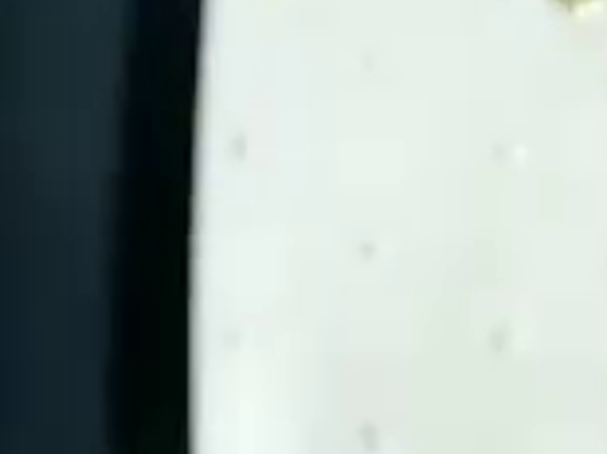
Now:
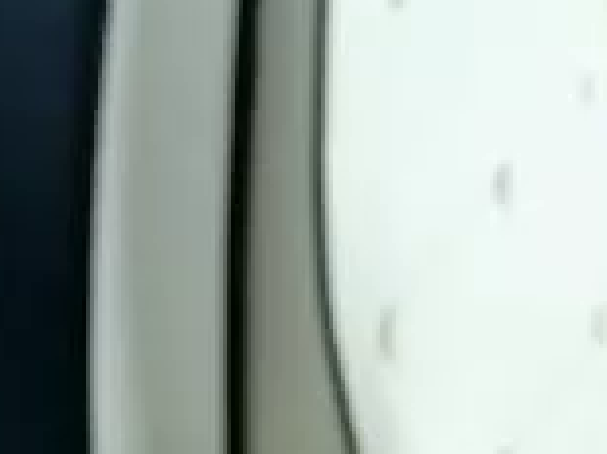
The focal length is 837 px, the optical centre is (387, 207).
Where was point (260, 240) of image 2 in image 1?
hidden
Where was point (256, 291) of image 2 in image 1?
hidden
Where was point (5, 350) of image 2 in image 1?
[118, 248]
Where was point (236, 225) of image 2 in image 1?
hidden
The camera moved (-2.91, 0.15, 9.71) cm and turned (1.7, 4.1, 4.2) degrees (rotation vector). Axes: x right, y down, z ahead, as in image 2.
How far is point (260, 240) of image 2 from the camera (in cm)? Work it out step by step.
Match in image 1: hidden, so can't triangulate
Depth ≈ 15.1 cm
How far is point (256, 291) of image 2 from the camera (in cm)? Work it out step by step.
Match in image 1: hidden, so can't triangulate
Depth ≈ 15.0 cm
